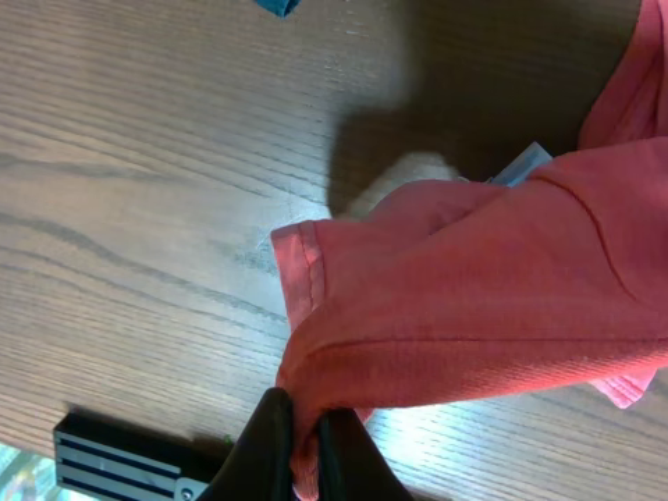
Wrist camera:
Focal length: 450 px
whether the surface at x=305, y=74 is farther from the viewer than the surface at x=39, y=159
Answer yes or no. no
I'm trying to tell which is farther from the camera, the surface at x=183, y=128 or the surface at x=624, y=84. The surface at x=183, y=128 is further.
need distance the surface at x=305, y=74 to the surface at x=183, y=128 Around 7.8 centimeters, point to point.
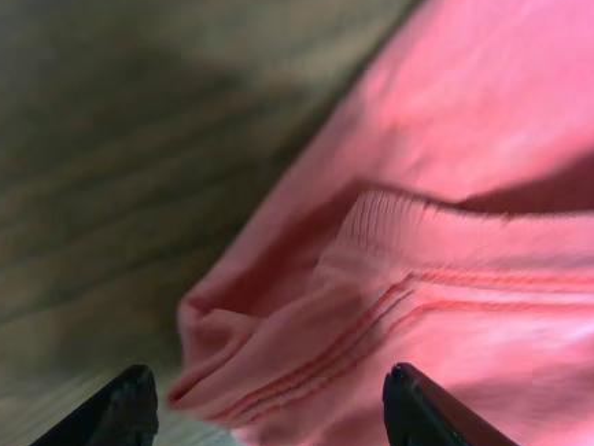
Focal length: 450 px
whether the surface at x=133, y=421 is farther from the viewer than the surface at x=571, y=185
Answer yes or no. no
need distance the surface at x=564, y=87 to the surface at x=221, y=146 Around 9.6 centimeters, point to point.
